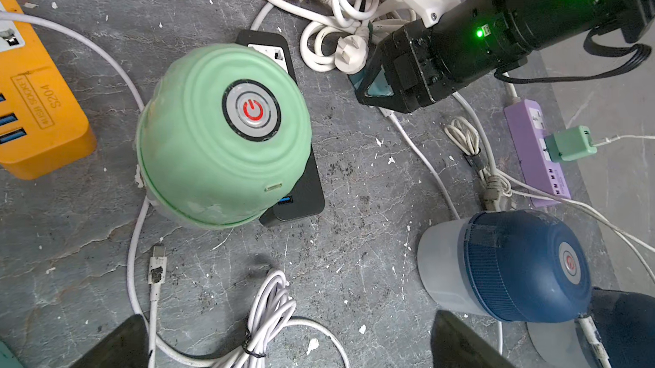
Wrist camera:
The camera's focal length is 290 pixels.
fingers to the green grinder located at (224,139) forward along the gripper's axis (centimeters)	5.5
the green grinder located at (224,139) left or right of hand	left
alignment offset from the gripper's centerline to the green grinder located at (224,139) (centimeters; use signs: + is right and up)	(-2.9, 4.3)
